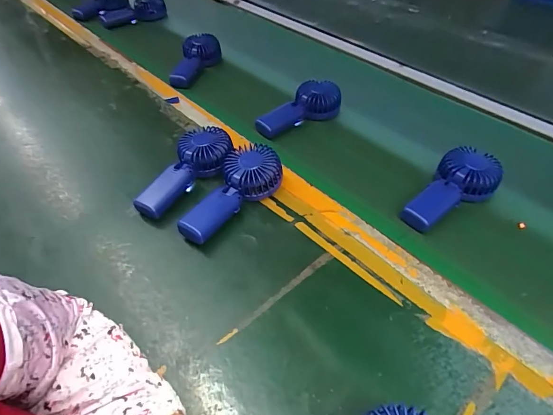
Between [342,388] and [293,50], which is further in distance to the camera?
[293,50]

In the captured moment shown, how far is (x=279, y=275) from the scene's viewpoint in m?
0.448

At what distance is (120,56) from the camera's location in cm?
80.3

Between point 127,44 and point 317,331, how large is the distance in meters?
0.882

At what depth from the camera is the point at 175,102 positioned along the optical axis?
0.702 metres

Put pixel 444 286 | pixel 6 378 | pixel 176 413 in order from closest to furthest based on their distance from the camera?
pixel 6 378 < pixel 176 413 < pixel 444 286

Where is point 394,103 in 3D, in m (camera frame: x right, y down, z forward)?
(0.257, -0.227, 0.787)

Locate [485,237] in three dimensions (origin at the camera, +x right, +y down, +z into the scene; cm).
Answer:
(28.9, 4.2, 50.3)

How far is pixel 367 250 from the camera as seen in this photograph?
476 millimetres

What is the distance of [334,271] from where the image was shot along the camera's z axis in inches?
17.82

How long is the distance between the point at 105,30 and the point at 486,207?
0.950 m

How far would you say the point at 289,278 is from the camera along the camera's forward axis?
1.468ft

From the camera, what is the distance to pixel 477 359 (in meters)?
0.381

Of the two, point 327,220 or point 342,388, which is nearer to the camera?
point 342,388

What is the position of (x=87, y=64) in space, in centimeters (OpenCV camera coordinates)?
(-42.6, -32.2, 80.5)

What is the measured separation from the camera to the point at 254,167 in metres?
0.514

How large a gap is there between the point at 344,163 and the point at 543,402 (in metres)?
0.382

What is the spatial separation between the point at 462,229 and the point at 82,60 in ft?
2.821

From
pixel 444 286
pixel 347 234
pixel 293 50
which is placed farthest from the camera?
pixel 293 50

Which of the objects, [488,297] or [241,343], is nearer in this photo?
[241,343]

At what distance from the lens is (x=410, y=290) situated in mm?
437

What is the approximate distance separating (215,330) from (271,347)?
0.066 m

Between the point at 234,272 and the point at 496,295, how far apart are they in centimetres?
33.4
